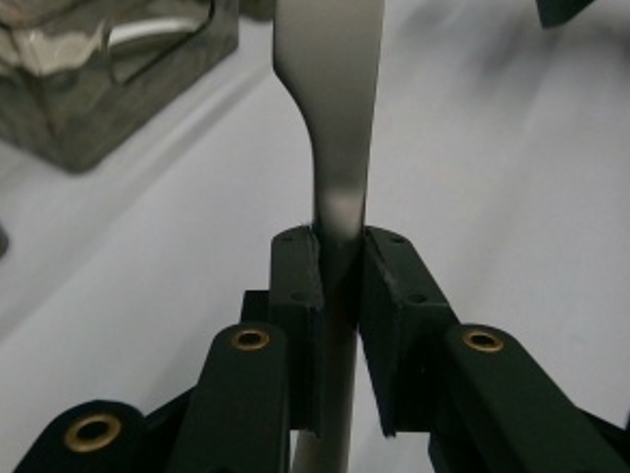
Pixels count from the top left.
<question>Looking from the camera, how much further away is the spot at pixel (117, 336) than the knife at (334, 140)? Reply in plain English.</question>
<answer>The depth offset of the spot at pixel (117, 336) relative to the knife at (334, 140) is 8.2 cm.</answer>
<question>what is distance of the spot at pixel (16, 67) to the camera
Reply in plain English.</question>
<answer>The distance between the lens and the spot at pixel (16, 67) is 18.5 cm.</answer>
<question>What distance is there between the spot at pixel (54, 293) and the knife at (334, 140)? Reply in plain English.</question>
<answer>The spot at pixel (54, 293) and the knife at (334, 140) sit about 14.9 cm from each other.</answer>
